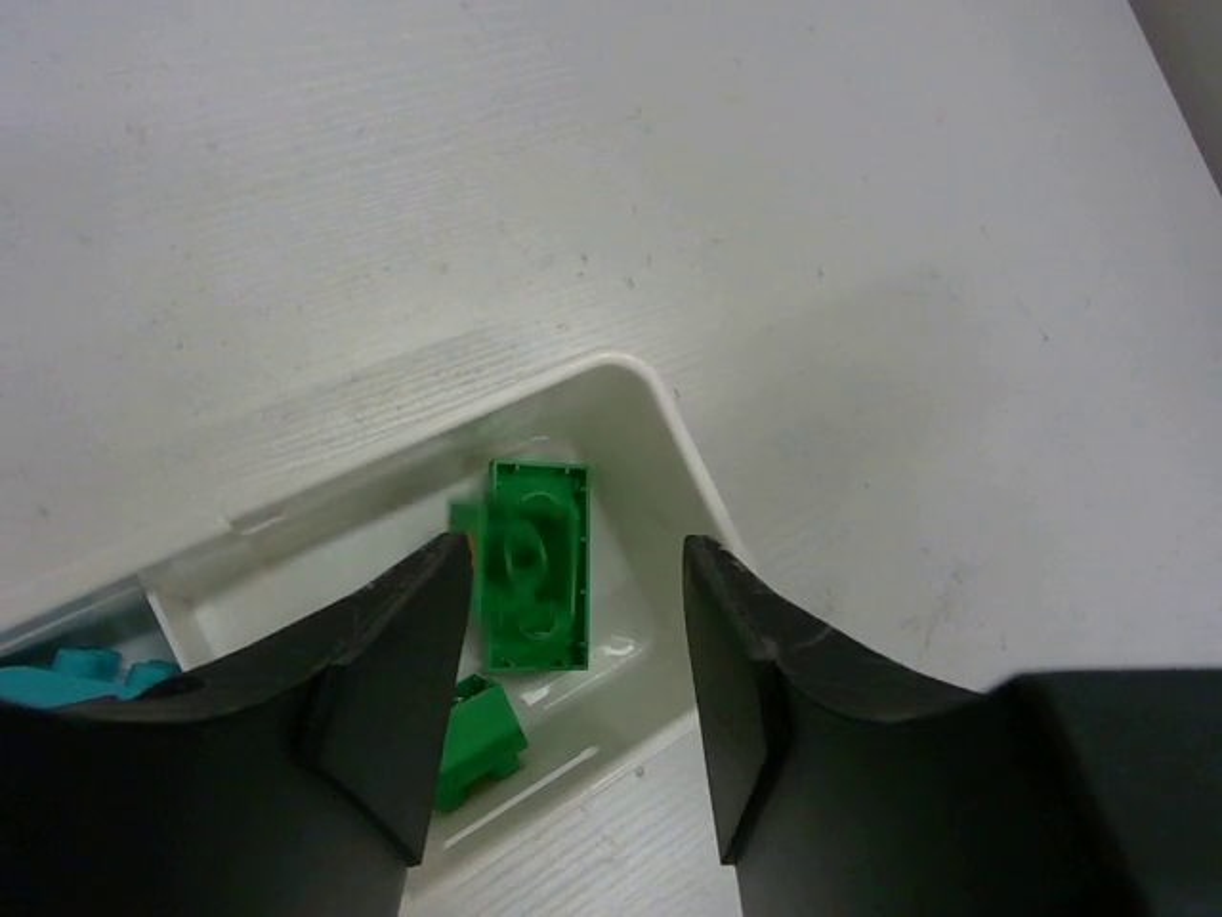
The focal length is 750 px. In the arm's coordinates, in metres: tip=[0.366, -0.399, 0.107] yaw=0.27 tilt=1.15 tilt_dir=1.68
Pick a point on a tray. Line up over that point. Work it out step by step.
Tray: pixel (657, 411)
Spot straight below the gripper: (505, 583)
Gap right in the image ≈ 0.032 m
Gap up in the image ≈ 0.043 m
Image right, in the arm's axes = (cos(yaw), sin(yaw)) = (cos(0.27), sin(0.27)) = (0.964, 0.267)
Image up, in the arm's axes = (-sin(yaw), cos(yaw)) = (-0.267, 0.964)
Move = gap right × image right + gap up × image up = 0.032 × (0.964, 0.267) + 0.043 × (-0.267, 0.964) = (0.019, 0.050) m
New position = tip + move = (0.366, -0.399) + (0.019, 0.050) = (0.385, -0.349) m
Length of the move = √(0.019² + 0.050²) = 0.053 m
Lined up to begin with (within 0.02 m)? 0.053 ≥ 0.02, so no
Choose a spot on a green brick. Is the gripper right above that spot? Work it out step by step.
Green brick: pixel (533, 564)
Spot straight below the gripper: (505, 583)
Gap right in the image ≈ 0.008 m
Gap up in the image ≈ 0.006 m
Image right, in the arm's axes = (cos(yaw), sin(yaw)) = (cos(0.27), sin(0.27)) = (0.964, 0.267)
Image up, in the arm's axes = (-sin(yaw), cos(yaw)) = (-0.267, 0.964)
Move = gap right × image right + gap up × image up = 0.008 × (0.964, 0.267) + 0.006 × (-0.267, 0.964) = (0.006, 0.008) m
New position = tip + move = (0.366, -0.399) + (0.006, 0.008) = (0.372, -0.391) m
Length of the move = √(0.006² + 0.008²) = 0.010 m
Lined up (within 0.02 m)? 0.010 < 0.02, so yes
